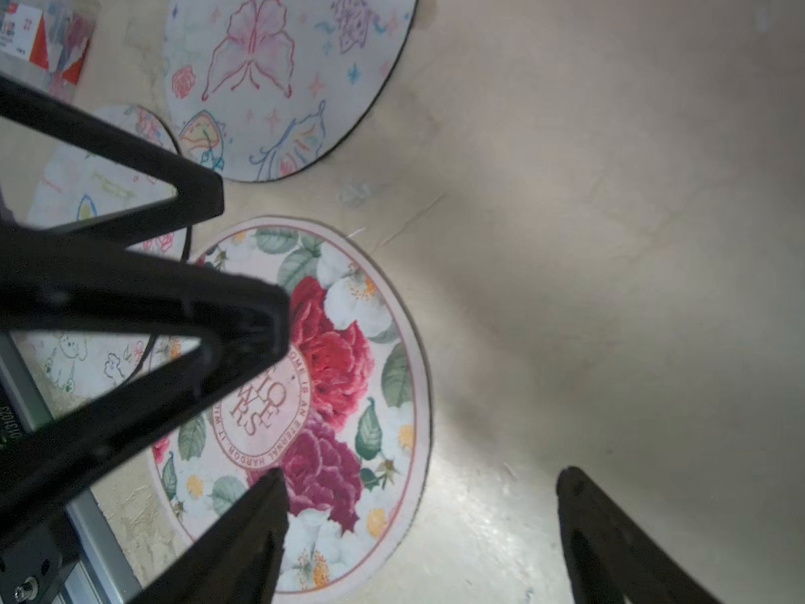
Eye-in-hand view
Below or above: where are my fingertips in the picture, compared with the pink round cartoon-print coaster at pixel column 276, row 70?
below

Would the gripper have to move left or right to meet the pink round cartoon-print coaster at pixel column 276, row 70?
left

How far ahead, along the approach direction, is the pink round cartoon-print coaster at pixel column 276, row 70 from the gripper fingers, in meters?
0.155 m

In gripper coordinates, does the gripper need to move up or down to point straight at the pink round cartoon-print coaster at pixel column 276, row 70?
up

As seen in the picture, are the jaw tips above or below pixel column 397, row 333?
below

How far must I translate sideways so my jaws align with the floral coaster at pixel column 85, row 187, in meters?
left by 0.237 m

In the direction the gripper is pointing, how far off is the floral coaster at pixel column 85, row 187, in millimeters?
178 mm

